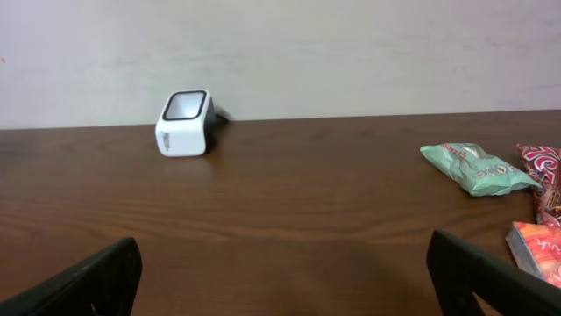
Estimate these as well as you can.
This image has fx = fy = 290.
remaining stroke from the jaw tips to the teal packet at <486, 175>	23 cm
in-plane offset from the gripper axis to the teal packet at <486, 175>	right 25 cm, down 9 cm
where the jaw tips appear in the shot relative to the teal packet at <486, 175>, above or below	below
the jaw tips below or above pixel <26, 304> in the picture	above
